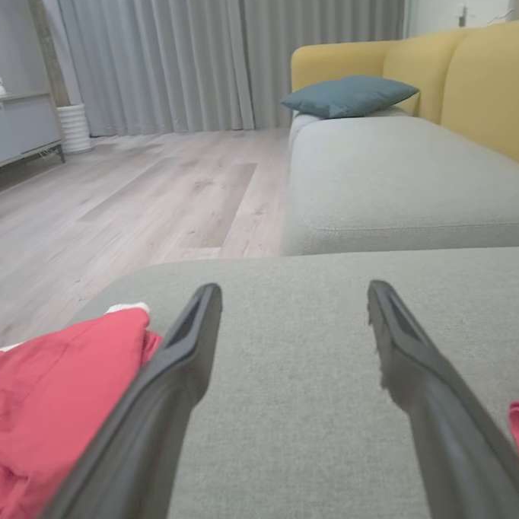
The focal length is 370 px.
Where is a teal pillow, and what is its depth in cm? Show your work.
Pixel: (355, 95)
Edges: (281, 100), (417, 92)
Span in pixels = √((417 − 281)² + (100 − 92)²) = 136 px
Actual span ≈ 64.7 cm
Depth = focal length × actual span / span in pixels = 370 × 64.7 / 136 = 176.0 cm
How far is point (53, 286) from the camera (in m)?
1.164
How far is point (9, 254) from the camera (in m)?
1.384
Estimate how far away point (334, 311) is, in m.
0.349
